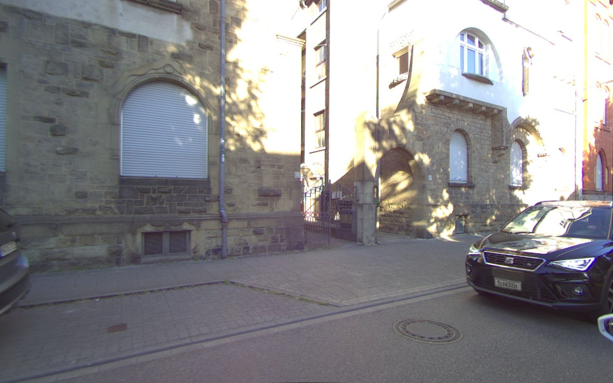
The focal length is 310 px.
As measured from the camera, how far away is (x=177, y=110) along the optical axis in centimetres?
722

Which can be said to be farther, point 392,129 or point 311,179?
point 311,179

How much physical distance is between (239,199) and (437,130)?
25.6ft

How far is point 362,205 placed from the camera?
964cm

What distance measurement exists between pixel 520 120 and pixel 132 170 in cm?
1490

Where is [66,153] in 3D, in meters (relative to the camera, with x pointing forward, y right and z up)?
(5.98, -4.61, 0.73)

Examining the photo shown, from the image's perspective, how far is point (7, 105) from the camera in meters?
5.57

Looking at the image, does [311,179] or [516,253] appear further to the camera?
[311,179]

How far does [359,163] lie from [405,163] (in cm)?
285

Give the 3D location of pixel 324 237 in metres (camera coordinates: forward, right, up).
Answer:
(9.50, 0.46, -1.27)

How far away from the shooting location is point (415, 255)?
7932mm

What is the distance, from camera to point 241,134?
774cm

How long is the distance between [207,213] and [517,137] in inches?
556

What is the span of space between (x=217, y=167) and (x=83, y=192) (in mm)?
2642

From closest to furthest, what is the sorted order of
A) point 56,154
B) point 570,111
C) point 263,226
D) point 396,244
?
point 56,154 < point 263,226 < point 396,244 < point 570,111

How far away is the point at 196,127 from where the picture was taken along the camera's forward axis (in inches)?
292

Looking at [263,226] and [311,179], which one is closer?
[263,226]

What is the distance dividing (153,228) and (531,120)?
51.6ft

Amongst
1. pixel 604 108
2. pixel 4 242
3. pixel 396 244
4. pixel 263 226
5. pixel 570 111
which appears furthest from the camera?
pixel 604 108

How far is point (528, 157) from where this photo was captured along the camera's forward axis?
14.8m

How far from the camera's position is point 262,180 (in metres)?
8.02

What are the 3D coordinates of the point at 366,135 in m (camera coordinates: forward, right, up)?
(9.76, 1.80, 1.74)

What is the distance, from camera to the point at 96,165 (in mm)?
6244
